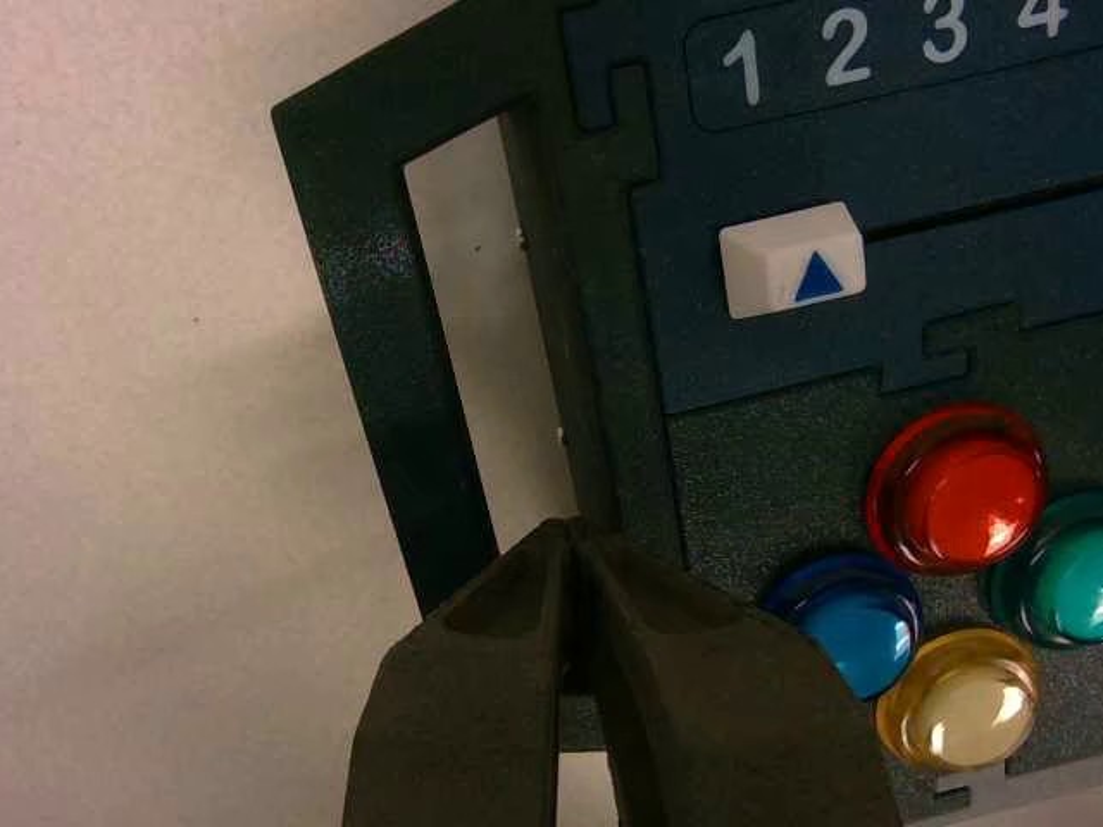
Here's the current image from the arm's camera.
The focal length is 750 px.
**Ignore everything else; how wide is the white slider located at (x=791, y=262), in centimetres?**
About 1.4 cm

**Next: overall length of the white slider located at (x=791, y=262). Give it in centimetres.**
About 2.0 cm

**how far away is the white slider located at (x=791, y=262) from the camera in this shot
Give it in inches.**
About 4.2 in

